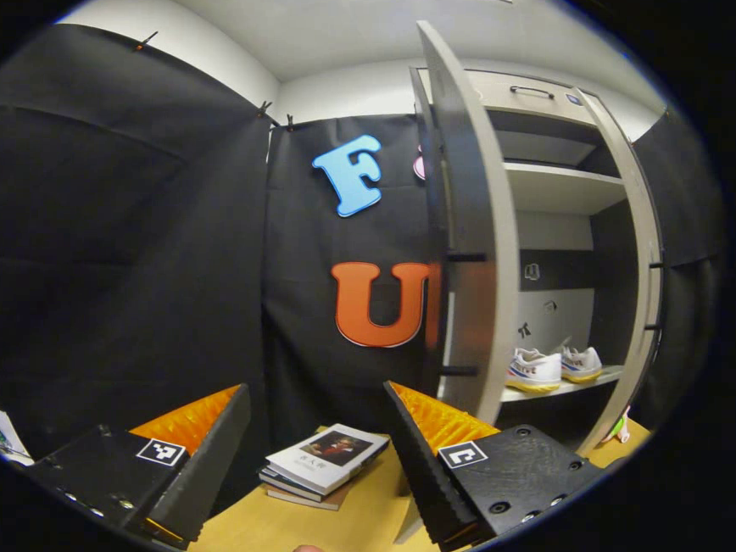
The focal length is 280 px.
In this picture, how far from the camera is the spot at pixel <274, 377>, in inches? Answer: Close to 32 inches.
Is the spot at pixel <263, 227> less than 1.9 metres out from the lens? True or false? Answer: true
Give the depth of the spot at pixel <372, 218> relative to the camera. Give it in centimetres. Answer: I'd estimate 89 centimetres.
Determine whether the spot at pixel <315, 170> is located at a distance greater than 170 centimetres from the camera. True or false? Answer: false
